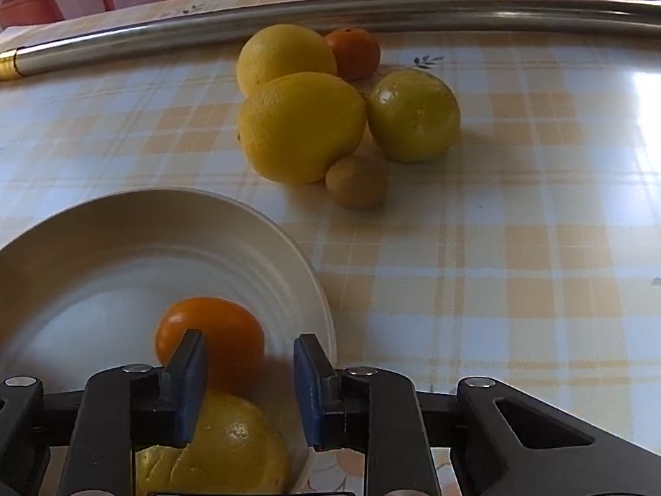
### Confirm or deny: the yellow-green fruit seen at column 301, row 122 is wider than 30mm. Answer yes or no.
yes

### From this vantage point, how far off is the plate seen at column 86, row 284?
265mm

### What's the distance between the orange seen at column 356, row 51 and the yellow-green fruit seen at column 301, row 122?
101mm

